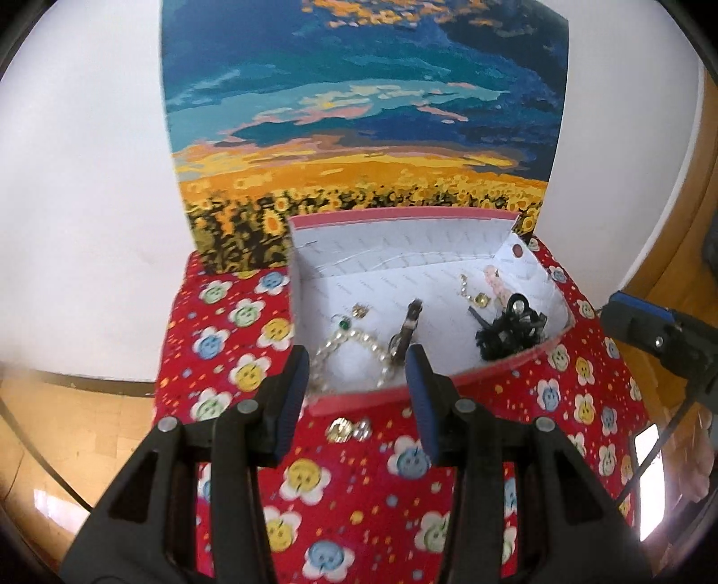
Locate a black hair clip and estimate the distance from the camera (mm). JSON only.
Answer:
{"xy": [510, 330], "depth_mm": 235}

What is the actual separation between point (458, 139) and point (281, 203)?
21.6cm

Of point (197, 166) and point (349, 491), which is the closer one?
point (349, 491)

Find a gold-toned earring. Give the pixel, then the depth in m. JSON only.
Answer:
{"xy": [474, 294], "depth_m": 0.310}

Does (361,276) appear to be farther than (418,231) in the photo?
Yes

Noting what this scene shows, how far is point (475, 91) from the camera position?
0.753ft

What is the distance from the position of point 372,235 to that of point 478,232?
0.447 feet

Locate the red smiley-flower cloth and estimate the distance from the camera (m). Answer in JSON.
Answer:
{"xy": [359, 503], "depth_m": 0.164}

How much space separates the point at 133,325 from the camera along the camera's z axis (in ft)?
1.419

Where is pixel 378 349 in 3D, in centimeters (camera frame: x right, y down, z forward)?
(2.2, 5.9, 25.1)

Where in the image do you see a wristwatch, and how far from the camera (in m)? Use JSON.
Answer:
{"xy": [406, 328], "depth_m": 0.204}

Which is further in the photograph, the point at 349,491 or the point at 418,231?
the point at 418,231

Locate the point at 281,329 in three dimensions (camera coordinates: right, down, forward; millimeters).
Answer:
(-75, 43, 273)

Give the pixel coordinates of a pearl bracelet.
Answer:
[355, 348]

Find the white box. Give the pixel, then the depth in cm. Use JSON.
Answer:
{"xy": [400, 391], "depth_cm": 19.9}

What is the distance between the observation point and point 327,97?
0.221m

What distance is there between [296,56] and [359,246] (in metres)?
0.215

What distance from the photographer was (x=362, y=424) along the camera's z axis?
0.684ft

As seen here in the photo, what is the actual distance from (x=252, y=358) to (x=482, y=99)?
37.4cm

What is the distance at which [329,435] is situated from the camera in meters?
0.202

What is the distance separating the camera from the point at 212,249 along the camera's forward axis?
30.3 centimetres

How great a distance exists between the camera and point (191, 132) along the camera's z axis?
21.1 centimetres

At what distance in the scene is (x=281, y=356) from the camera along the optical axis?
0.252 m
